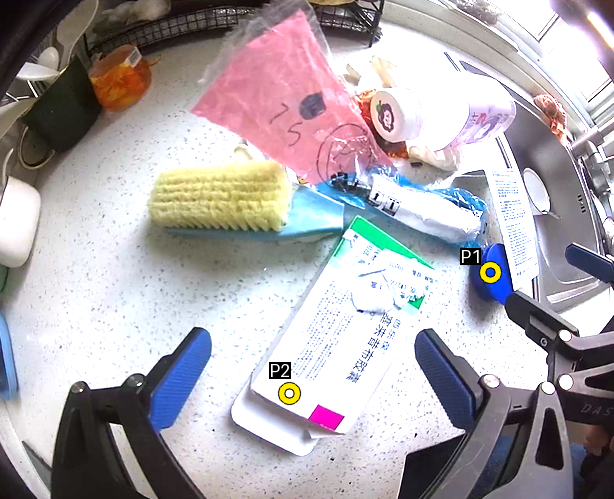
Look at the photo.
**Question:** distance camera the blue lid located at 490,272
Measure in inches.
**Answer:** 5.3

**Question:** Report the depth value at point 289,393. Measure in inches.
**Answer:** 3.9

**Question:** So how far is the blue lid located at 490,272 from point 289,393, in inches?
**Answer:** 6.1

